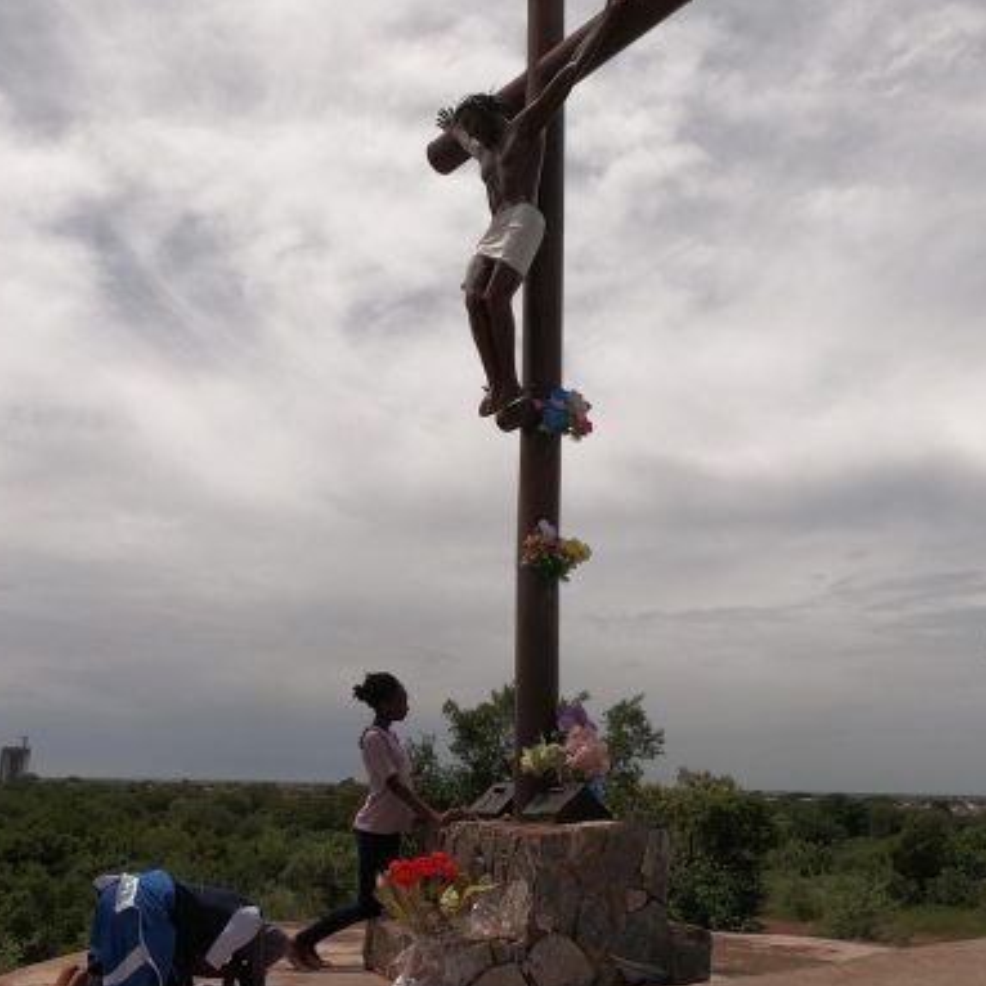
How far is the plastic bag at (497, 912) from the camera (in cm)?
496.9
